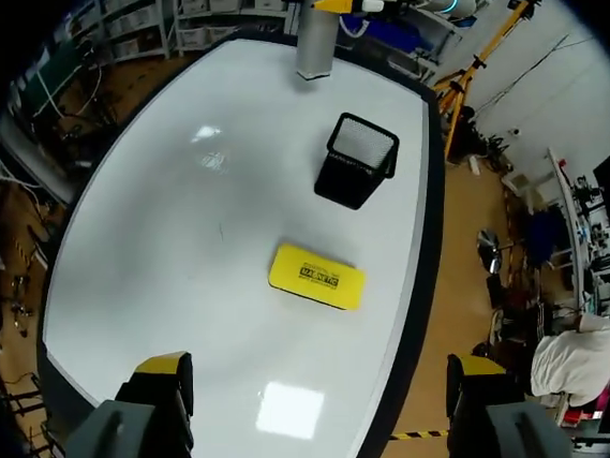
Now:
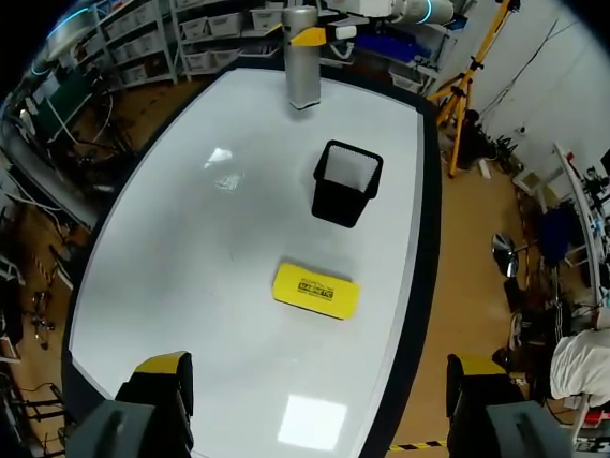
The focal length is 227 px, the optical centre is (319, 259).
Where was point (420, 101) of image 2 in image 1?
[425, 90]
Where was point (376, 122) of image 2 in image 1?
[382, 105]
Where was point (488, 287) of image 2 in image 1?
[471, 282]
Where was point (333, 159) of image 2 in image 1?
[346, 132]
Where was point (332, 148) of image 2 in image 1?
[346, 121]
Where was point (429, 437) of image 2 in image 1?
[411, 428]
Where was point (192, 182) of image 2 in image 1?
[180, 153]
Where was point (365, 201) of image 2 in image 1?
[378, 180]
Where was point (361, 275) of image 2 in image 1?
[366, 262]
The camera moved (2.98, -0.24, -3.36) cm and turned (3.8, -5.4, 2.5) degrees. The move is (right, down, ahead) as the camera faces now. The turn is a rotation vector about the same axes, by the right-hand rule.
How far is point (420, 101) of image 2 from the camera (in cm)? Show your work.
Match in image 1: (425, 90)
Lens distortion: too large to triangulate
Depth by eye: about 50.5 cm
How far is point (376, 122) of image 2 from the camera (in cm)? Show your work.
Match in image 1: (382, 105)
Lens distortion: too large to triangulate
Depth by eye: about 43.8 cm
